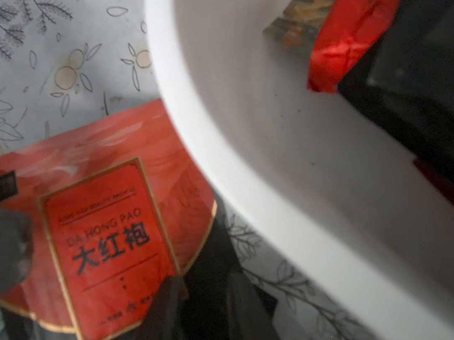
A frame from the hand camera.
How far does the hand need to go straight ahead to be even with the red tea bag at (111, 235) in cm?
=> 1.0 cm
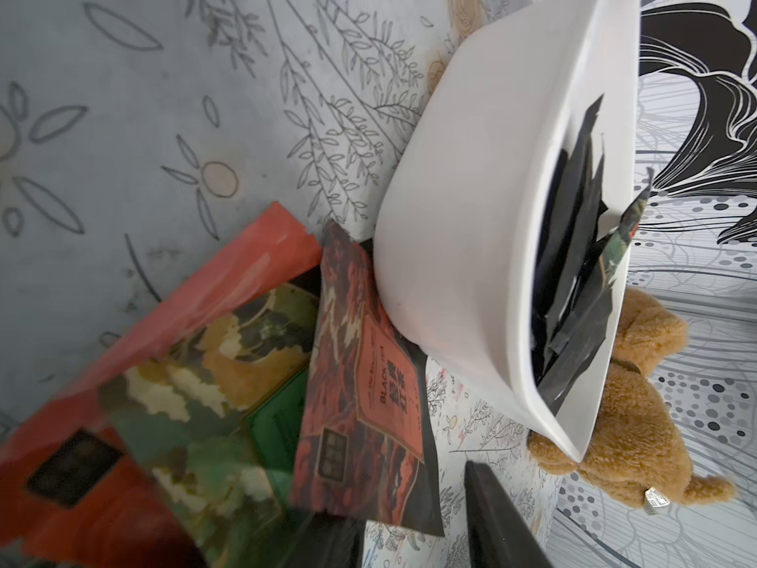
How far does the hand need to go straight ahead to be even with the tan plush toy at (646, 403) in cm?
=> 20.3 cm
